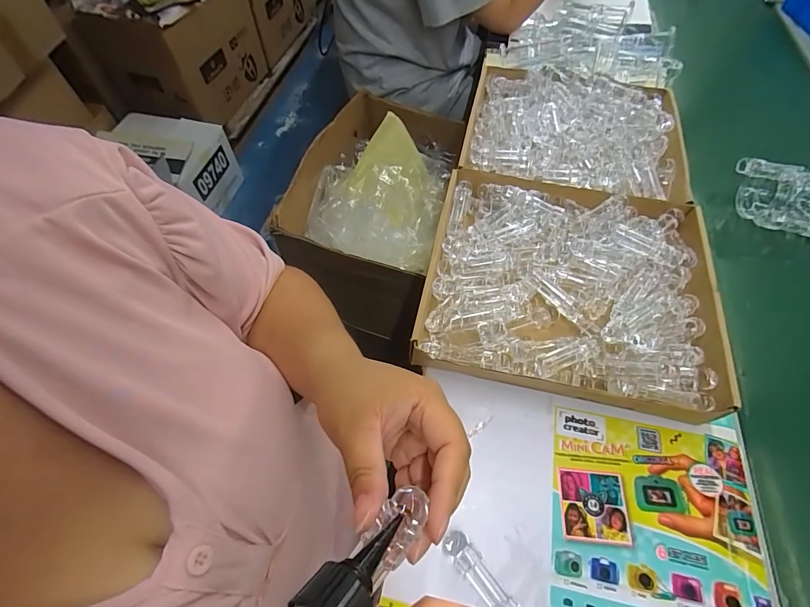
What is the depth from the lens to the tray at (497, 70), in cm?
59.8
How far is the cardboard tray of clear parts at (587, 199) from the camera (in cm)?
47.0
